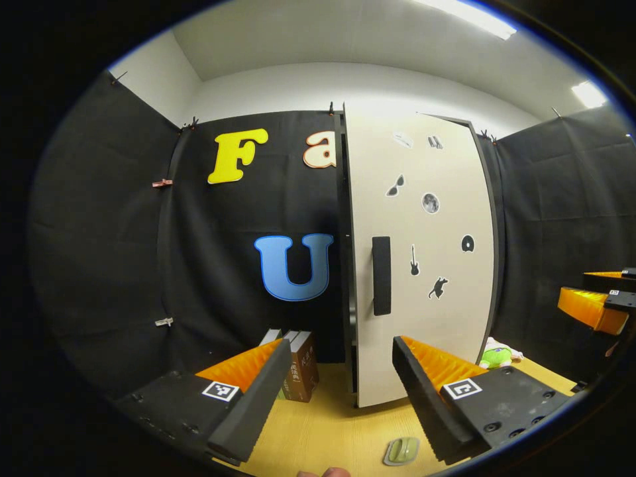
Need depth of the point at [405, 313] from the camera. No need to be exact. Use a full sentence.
Measured from the camera, the point at [405, 313] is 35 centimeters away.
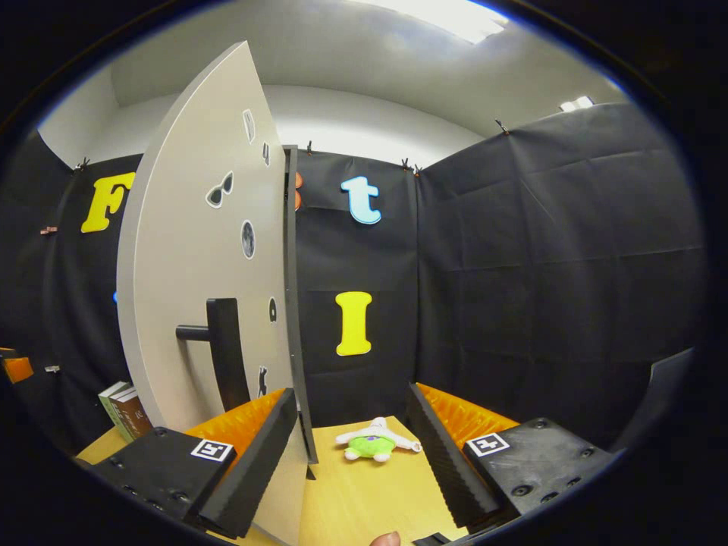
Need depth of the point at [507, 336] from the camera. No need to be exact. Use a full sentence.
Measured from the camera, the point at [507, 336] is 16 centimeters away.
